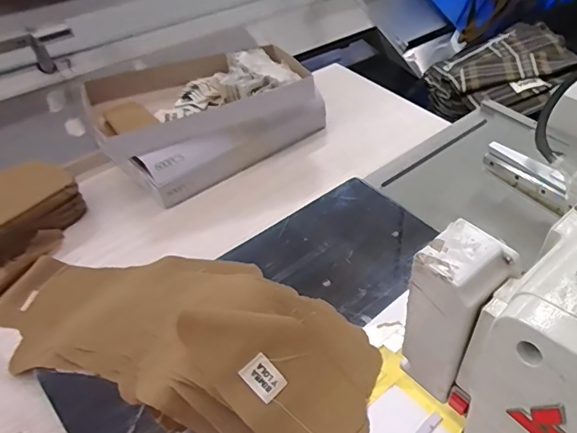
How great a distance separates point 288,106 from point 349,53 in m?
1.690

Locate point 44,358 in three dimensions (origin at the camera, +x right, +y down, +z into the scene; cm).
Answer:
(-24.7, 14.8, 53.3)

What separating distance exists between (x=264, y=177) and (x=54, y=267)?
295 mm

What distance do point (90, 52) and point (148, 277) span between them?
71.3 centimetres

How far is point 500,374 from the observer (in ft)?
0.801

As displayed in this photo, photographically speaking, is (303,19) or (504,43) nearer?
(504,43)

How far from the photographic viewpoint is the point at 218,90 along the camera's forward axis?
0.791m

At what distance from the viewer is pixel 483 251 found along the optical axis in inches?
10.26

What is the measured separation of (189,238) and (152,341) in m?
0.178

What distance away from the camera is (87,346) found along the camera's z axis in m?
0.529

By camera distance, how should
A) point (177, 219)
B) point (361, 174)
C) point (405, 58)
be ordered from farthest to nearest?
point (405, 58), point (361, 174), point (177, 219)

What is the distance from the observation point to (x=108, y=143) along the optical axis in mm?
681

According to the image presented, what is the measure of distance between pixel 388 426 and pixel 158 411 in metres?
0.215

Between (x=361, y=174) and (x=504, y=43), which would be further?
(x=504, y=43)

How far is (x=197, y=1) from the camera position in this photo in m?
1.368

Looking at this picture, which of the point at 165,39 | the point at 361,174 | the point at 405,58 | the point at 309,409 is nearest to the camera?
the point at 309,409

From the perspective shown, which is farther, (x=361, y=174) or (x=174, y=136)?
(x=361, y=174)

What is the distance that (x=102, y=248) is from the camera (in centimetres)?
65.8

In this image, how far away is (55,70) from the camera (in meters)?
1.101

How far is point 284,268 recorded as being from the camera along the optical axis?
23.20 inches

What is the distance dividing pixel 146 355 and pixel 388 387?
0.243m

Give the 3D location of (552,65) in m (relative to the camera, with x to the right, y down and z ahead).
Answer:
(0.526, -0.300, 0.910)

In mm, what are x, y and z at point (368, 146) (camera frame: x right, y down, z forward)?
(137, -118, 809)
